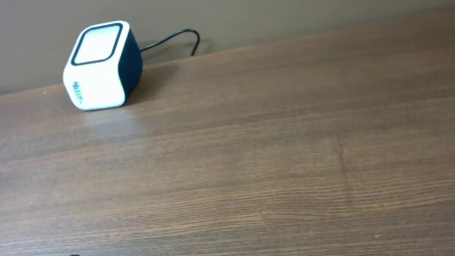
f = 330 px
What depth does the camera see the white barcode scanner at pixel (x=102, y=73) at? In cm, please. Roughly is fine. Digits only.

45

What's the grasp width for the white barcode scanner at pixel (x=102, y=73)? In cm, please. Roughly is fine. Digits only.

11

